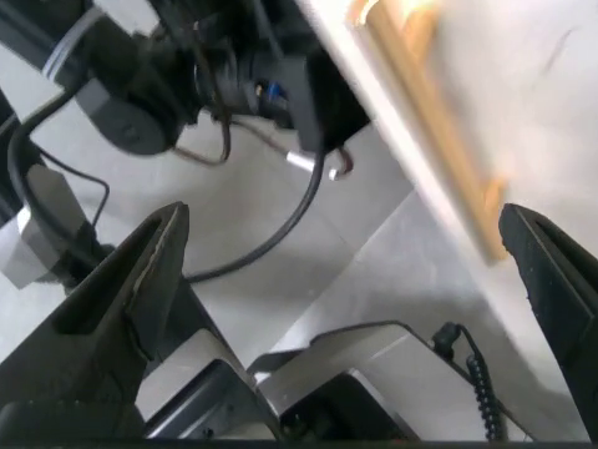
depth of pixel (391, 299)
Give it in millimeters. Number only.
857
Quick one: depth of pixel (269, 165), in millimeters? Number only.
755
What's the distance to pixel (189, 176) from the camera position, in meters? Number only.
0.725
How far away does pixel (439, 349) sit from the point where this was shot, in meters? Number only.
0.747
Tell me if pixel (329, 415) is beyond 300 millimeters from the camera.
yes
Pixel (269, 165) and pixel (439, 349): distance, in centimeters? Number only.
46.2
